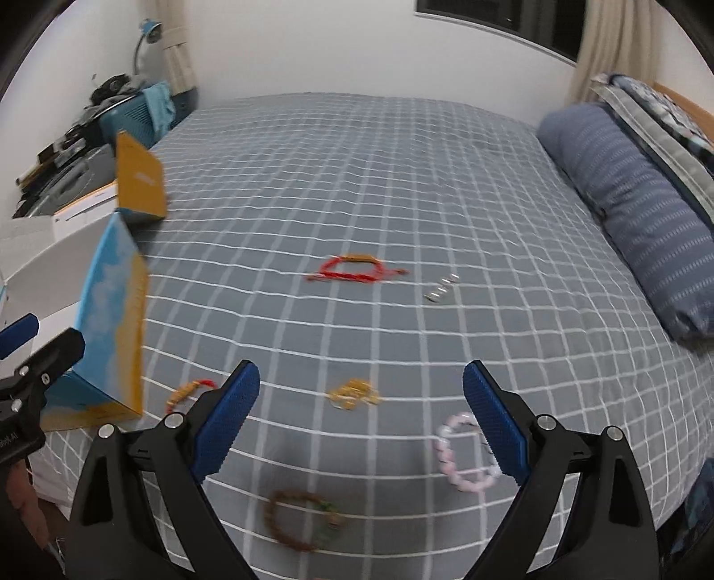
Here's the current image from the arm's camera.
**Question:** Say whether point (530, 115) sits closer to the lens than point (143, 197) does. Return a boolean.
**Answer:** False

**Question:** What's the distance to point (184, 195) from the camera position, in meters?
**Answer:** Around 0.478 meters

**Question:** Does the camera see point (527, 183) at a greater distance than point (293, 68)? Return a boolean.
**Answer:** False

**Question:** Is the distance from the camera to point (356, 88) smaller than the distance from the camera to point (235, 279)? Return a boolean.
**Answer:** False

